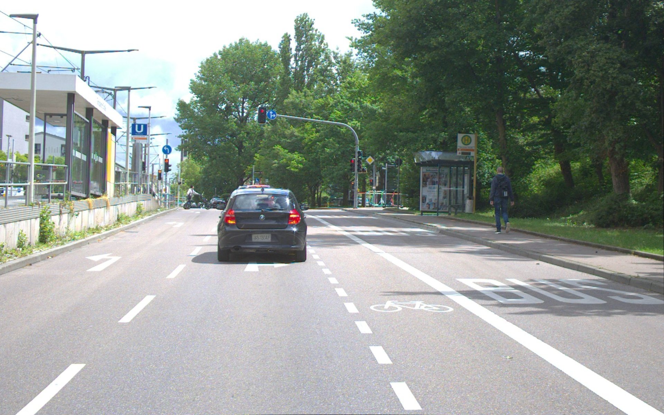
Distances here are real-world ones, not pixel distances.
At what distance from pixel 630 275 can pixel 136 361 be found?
11.0 meters

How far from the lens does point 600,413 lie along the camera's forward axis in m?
7.93

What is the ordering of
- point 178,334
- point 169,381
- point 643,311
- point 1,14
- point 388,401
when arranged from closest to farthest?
point 388,401 < point 169,381 < point 178,334 < point 643,311 < point 1,14

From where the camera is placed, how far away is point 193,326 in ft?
41.4

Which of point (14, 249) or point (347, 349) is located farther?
point (14, 249)

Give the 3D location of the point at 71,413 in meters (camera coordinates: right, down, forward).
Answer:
(-1.70, 1.37, 7.78)

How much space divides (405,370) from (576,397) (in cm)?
168

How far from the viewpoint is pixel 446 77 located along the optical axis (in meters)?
50.5

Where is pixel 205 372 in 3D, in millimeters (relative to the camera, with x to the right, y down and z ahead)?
(-1003, 1353, 9525)

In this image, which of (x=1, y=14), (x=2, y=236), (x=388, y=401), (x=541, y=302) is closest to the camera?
(x=388, y=401)

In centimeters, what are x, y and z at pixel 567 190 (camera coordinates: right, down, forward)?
(981, -54, 4898)

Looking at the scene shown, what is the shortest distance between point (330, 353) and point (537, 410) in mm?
2986

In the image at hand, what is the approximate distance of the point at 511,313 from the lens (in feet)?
46.3

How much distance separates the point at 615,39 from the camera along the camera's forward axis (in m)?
34.0

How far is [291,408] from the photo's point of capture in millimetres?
8053

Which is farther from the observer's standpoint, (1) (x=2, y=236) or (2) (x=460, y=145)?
(2) (x=460, y=145)

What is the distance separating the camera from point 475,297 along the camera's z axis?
16.0 metres

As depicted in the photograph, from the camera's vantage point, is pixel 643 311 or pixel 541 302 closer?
pixel 643 311

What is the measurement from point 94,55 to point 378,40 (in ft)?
74.5

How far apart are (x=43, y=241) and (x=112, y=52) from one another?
49.9 meters

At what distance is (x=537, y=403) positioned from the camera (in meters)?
8.29

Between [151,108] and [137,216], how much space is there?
14137mm

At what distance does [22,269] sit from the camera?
19.9m
